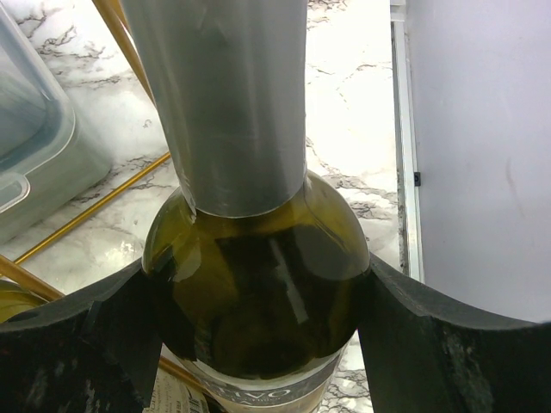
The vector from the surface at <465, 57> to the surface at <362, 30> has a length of 3.7 inches.
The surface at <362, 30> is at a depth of 12.5 inches.
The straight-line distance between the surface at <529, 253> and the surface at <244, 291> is 8.5 inches.
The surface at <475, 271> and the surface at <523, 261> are 1.9 inches apart.
